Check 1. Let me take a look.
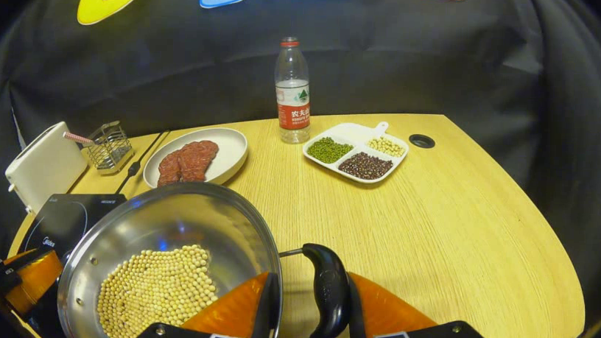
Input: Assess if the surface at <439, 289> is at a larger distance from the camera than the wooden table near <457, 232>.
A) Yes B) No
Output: B
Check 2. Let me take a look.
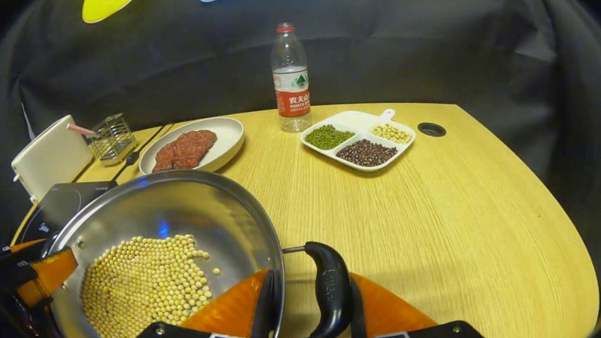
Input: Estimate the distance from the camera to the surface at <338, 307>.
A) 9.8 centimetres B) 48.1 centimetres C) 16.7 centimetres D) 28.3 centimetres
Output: A
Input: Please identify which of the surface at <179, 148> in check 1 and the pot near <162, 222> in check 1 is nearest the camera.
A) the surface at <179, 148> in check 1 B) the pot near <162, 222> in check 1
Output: B
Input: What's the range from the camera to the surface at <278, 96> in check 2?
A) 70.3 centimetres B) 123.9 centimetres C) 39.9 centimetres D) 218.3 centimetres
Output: C
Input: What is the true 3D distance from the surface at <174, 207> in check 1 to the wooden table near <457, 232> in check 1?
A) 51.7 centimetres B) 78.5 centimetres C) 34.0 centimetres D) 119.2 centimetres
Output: C
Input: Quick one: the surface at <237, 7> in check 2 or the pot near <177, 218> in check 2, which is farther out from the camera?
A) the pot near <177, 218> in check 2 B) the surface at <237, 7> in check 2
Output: B
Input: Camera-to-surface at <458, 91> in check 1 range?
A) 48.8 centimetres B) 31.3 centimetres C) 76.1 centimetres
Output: A
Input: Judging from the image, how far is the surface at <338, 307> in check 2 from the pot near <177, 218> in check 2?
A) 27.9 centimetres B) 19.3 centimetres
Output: B
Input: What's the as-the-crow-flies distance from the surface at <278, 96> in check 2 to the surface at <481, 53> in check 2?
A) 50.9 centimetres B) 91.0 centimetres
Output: A
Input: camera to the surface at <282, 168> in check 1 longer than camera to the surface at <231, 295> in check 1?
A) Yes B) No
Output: A
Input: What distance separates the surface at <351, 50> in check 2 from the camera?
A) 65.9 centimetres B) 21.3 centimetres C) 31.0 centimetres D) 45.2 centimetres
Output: D
